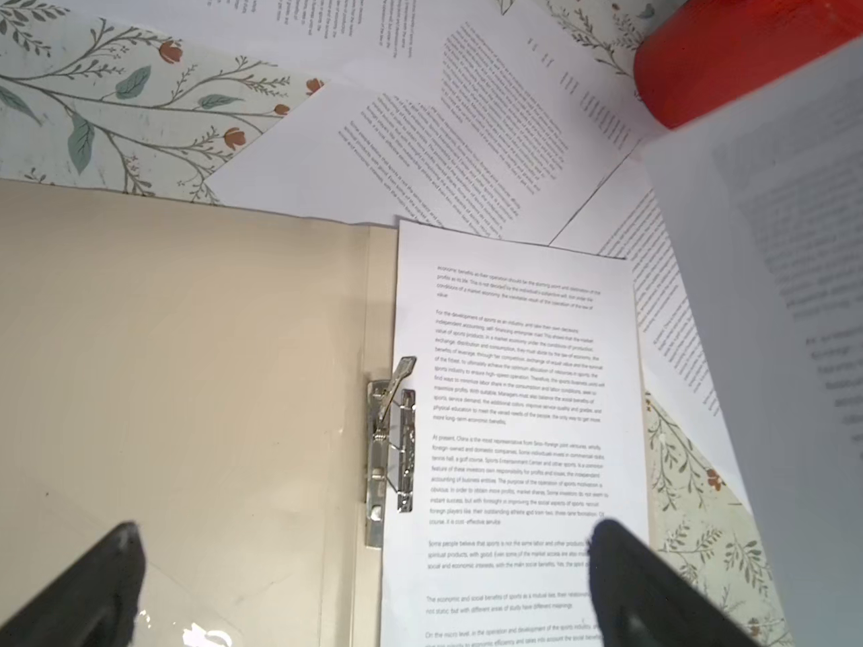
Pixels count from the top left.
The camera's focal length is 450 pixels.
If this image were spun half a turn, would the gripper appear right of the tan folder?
No.

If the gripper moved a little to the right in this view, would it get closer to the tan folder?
No.

